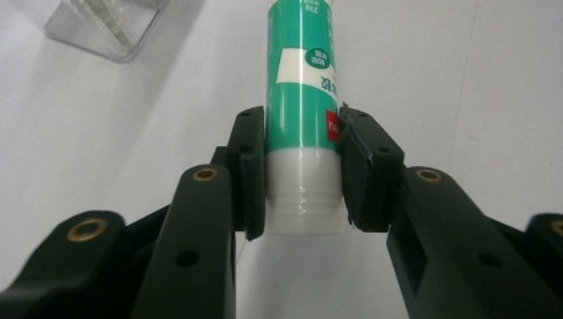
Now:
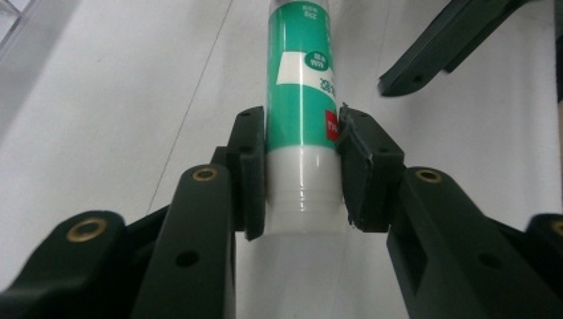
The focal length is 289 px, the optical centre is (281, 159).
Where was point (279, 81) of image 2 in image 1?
moved
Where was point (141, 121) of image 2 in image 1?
hidden
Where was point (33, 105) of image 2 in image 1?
[199, 27]
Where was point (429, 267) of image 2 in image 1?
on the gripper
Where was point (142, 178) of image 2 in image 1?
hidden
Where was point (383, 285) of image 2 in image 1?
[483, 181]
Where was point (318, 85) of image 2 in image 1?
moved
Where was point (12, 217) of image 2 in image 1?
[190, 107]
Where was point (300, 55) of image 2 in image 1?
moved
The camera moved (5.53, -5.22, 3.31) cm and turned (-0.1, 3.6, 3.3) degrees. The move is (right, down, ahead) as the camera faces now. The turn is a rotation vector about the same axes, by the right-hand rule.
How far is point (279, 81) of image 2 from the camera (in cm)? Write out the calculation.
In image 1: it moved, so can't triangulate
Depth ≈ 8.9 cm
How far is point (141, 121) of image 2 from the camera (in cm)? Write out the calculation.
In image 1: hidden, so can't triangulate
Depth ≈ 14.3 cm
